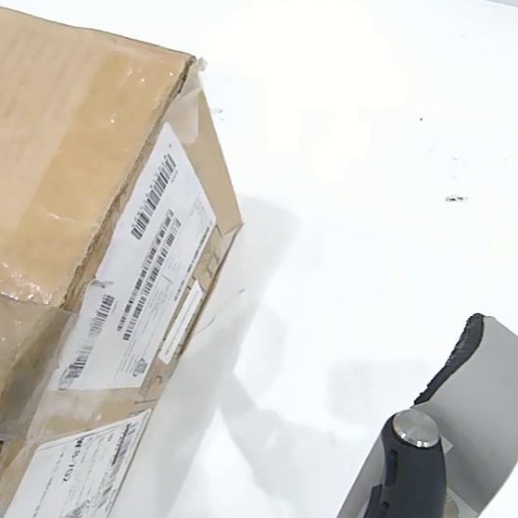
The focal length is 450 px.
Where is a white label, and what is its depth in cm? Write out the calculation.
Position in the image: (162, 231)
Edge pixels: (91, 388), (191, 166)
Size in the image = sqrt((191 - 91)**2 + (388 - 166)**2) = 243 px
Actual size ~ 10.1 cm
Depth = focal length * actual size / size in the image = 450 * 10.1 / 243 = 18.7 cm
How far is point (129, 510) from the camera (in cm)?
28.9
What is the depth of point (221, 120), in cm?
32.3
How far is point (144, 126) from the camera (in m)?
0.148
